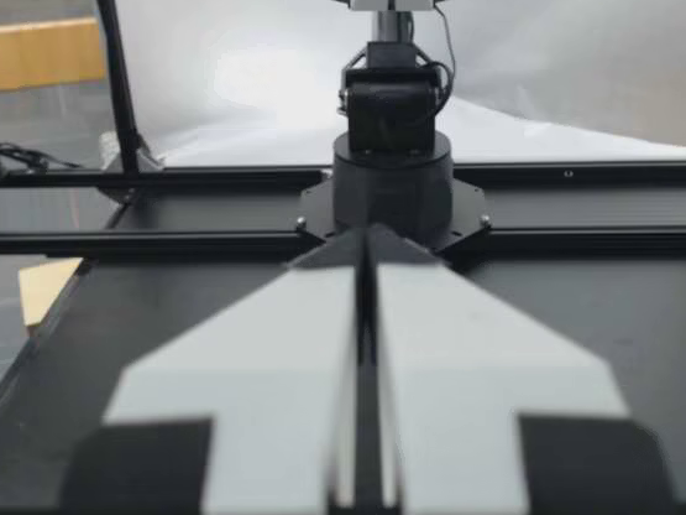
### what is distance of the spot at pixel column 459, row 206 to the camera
800 mm

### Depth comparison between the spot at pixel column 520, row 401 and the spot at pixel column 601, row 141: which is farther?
the spot at pixel column 601, row 141

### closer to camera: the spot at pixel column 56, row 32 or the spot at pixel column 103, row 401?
the spot at pixel column 103, row 401

